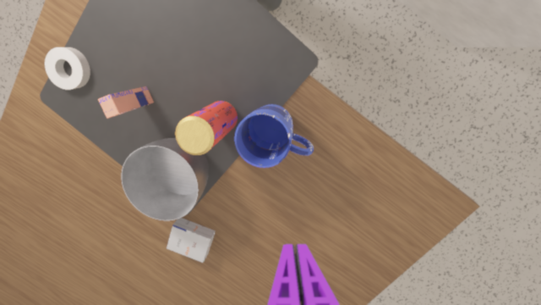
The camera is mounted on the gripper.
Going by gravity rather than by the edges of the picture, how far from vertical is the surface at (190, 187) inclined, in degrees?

~90 degrees

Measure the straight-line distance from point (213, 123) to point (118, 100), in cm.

~15.5 cm

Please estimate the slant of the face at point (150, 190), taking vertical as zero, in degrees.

~9 degrees

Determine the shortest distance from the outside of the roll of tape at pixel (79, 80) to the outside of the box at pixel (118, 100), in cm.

~8.7 cm

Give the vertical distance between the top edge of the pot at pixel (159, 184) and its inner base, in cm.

~7.7 cm

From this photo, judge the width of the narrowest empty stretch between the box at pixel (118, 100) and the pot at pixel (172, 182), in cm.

~5.8 cm

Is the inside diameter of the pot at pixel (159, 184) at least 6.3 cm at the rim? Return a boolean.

true

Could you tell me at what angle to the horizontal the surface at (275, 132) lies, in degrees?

~0 degrees

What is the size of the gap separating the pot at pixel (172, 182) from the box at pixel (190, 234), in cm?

~4.8 cm

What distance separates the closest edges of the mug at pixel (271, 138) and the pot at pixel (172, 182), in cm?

~8.5 cm

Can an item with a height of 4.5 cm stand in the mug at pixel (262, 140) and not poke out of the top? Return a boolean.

true

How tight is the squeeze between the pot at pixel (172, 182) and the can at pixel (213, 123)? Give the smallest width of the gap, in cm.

~3.5 cm

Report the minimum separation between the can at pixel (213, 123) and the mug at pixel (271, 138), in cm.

~2.0 cm

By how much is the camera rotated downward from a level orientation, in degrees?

~70 degrees

